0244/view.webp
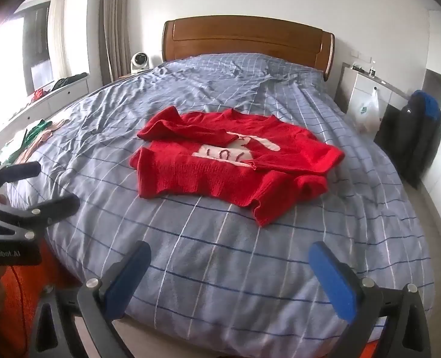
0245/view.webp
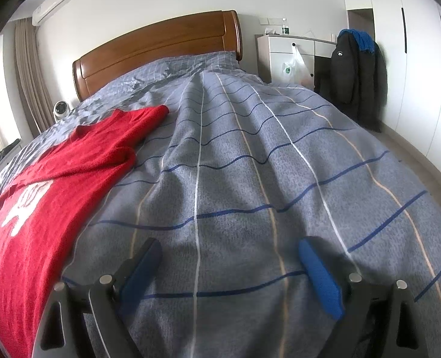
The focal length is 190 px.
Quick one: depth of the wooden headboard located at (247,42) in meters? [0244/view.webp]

1.410

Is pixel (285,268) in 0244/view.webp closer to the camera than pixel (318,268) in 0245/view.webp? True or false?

False

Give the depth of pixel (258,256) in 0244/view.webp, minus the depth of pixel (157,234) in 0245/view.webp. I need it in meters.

0.104

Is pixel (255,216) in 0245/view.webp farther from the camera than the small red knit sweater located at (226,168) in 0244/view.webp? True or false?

False

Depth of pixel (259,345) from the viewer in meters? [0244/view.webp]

0.152

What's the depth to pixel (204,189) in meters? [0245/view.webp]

0.124

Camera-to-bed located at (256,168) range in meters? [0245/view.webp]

0.138

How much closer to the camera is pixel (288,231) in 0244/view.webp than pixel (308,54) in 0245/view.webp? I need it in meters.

0.887

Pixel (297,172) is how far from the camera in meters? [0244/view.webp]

0.296

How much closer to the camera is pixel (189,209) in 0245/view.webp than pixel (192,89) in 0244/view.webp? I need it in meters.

0.643

